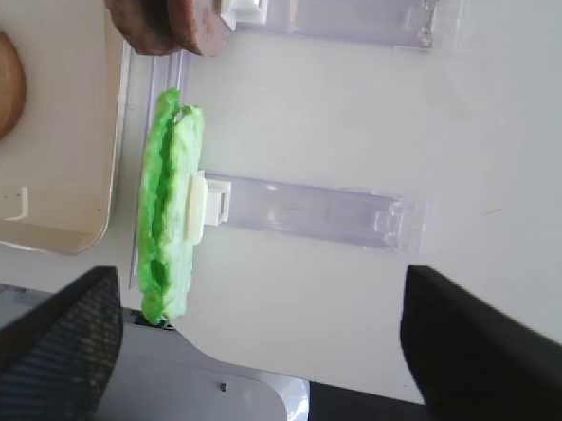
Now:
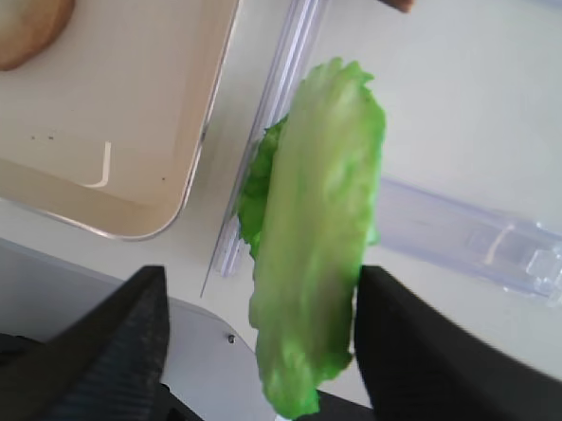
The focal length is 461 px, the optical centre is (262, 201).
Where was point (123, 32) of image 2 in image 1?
[58, 111]
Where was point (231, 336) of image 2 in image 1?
[223, 384]
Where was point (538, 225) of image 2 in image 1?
[372, 192]
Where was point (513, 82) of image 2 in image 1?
[323, 94]
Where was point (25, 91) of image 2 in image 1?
out of view
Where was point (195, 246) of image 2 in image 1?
[130, 258]
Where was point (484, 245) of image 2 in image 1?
[340, 216]
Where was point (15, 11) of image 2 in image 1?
out of view
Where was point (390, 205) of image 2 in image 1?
[264, 198]
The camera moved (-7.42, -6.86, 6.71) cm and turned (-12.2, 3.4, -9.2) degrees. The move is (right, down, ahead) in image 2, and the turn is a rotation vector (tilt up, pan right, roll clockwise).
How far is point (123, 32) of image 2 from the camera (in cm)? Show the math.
Match in image 1: (58, 111)
Lens distortion: small
With the camera's turn undone = (58, 111) rotated by (12.2, -3.4, 9.2) degrees = (34, -40)
Parallax in x = 34 - 123 = -89 px
Pixels from centre = 34 - 262 = -228 px
Depth = (focal length * move right - pixels from centre * move ahead) / parallax = (461 * (-7.42) - (-228) * 6.71) / (-89) = (-3420.62 - (-1529.88)) / (-89) = -1890.74 / (-89) = 21.2 cm
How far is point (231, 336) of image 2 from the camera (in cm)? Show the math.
Match in image 1: (223, 384)
Lens distortion: small
With the camera's turn undone = (223, 384) rotated by (12.2, -3.4, 9.2) degrees = (178, 269)
Parallax in y = 269 - 336 = -67 px
Pixels from centre = 269 - 201 = 68 px
Depth = (focal length * move down - pixels from centre * move ahead) / parallax = (461 * (-6.86) - 68 * 6.71) / (-67) = (-3162.46 - 456.28) / (-67) = -3618.74 / (-67) = 54.0 cm
